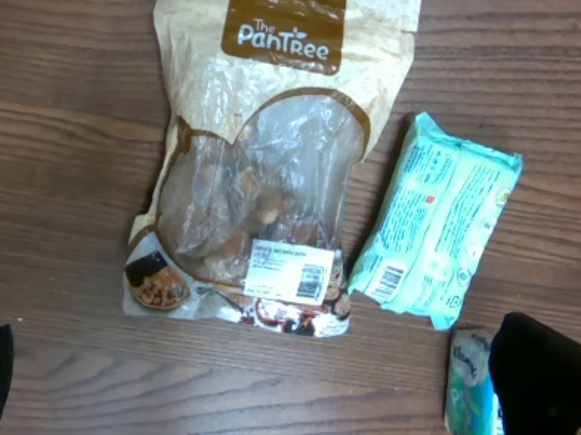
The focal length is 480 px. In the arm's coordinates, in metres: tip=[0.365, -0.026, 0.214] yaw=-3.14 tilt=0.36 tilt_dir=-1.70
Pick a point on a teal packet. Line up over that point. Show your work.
Teal packet: pixel (456, 176)
Going straight down, the gripper lands at: (218, 192)
Offset right in the picture ≈ 0.144 m
Offset up in the picture ≈ 0.011 m
Picture right, in the arm's axes = (cos(yaw), sin(yaw)) = (cos(-3.14), sin(-3.14)) = (-1.000, -0.002)
Picture up, in the arm's axes = (-sin(yaw), cos(yaw)) = (0.002, -1.000)
Move = offset right * picture right + offset up * picture up = 0.144 * (-1.000, -0.002) + 0.011 * (0.002, -1.000) = (-0.144, -0.011) m
Target = tip + move = (0.365, -0.026) + (-0.144, -0.011) = (0.221, -0.037) m
Length of the move = sqrt((-0.144)^2 + (-0.011)^2) = 0.144 m
Lined up before moving (within 0.02 m)? 0.144 >= 0.02, so no
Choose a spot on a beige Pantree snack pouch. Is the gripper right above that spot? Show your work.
Beige Pantree snack pouch: pixel (287, 48)
Going straight down, the gripper lands at: (218, 192)
Offset right in the picture ≈ 0.039 m
Offset up in the picture ≈ 0.085 m
Picture right, in the arm's axes = (cos(yaw), sin(yaw)) = (cos(-3.14), sin(-3.14)) = (-1.000, -0.002)
Picture up, in the arm's axes = (-sin(yaw), cos(yaw)) = (0.002, -1.000)
Move = offset right * picture right + offset up * picture up = 0.039 * (-1.000, -0.002) + 0.085 * (0.002, -1.000) = (-0.039, -0.085) m
Target = tip + move = (0.365, -0.026) + (-0.039, -0.085) = (0.326, -0.111) m
Length of the move = sqrt((-0.039)^2 + (-0.085)^2) = 0.094 m
Lined up (within 0.02 m)? 0.094 >= 0.02, so no
